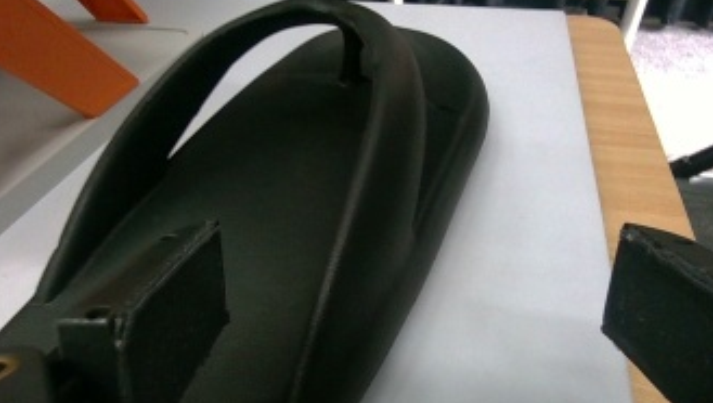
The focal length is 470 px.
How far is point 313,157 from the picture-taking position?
190mm

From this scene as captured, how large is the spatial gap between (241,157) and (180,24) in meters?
0.212

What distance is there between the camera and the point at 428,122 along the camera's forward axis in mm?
200

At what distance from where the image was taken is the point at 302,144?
0.196 metres

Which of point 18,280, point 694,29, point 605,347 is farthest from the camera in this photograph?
point 694,29

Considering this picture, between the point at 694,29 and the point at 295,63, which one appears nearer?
the point at 295,63

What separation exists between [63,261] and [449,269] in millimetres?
122

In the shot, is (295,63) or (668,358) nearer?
(668,358)

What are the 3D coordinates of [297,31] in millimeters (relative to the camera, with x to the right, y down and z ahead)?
(-41, -119, 336)

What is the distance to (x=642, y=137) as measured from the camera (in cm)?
25.2

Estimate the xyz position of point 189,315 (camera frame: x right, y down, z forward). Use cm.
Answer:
(-2.7, 1.9, 7.7)

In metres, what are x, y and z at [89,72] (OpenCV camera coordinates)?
(-0.123, -0.060, 0.223)

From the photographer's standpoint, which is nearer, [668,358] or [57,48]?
[668,358]

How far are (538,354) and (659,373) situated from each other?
6.1 centimetres

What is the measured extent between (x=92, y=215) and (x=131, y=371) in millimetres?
105

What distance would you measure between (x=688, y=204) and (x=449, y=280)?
1.184 m

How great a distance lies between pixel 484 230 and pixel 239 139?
0.106 meters

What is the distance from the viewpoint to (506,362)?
0.138 m

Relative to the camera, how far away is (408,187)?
14.0 centimetres

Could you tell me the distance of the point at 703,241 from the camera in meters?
0.994

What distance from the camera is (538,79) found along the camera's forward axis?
27.3 cm

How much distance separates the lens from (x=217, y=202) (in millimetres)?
171

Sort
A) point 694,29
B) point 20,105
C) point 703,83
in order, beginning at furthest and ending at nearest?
point 694,29 > point 703,83 > point 20,105
